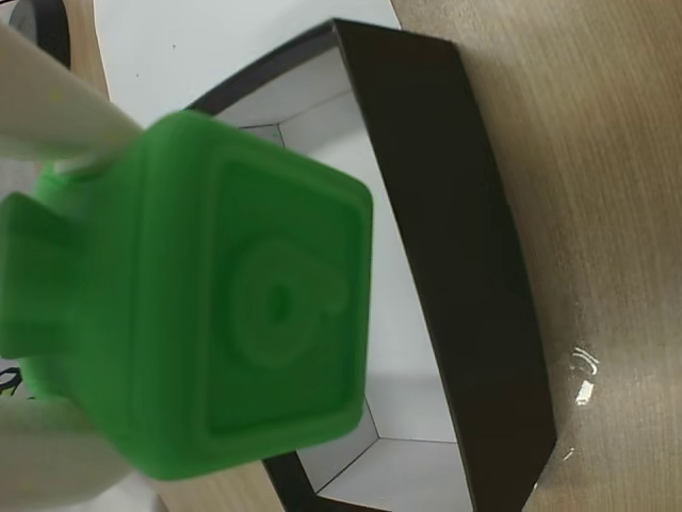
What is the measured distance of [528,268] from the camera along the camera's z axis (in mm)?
249

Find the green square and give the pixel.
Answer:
(229, 304)

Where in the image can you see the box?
[469, 257]

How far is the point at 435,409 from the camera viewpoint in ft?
1.04
